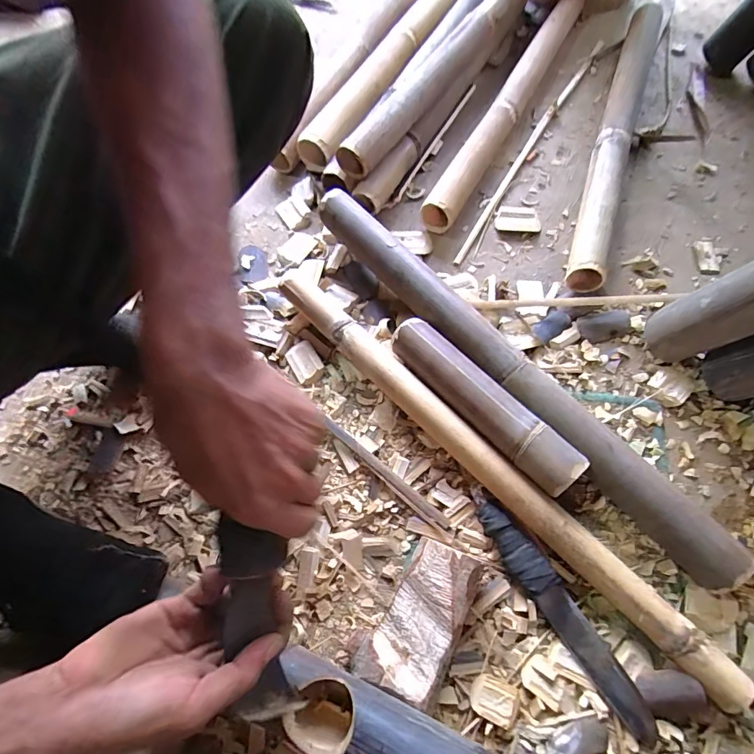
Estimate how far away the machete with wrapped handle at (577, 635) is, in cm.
44.7
